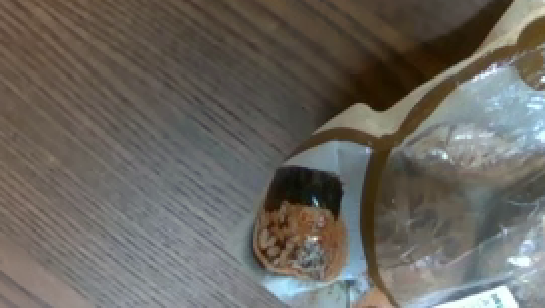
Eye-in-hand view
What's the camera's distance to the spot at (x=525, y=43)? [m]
~0.193 meters

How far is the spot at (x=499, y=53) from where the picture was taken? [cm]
~19.5 centimeters

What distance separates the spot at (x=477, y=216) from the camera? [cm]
~20.2 centimeters

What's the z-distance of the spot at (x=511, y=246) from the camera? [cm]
~20.2 centimeters

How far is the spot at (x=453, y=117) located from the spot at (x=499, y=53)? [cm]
~2.4 centimeters

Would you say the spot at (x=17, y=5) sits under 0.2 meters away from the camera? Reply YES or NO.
NO

